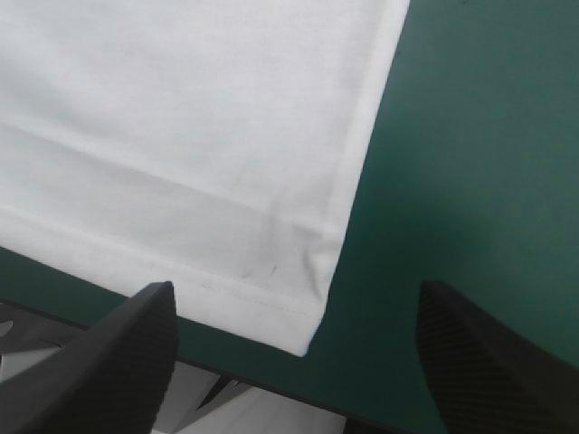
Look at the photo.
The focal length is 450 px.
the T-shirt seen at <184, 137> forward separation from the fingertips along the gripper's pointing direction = 8 centimetres
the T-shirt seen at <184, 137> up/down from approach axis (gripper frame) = 3 centimetres up
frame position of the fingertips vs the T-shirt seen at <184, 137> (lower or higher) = lower
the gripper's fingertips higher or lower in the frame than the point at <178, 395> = higher
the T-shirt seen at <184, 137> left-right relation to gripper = left
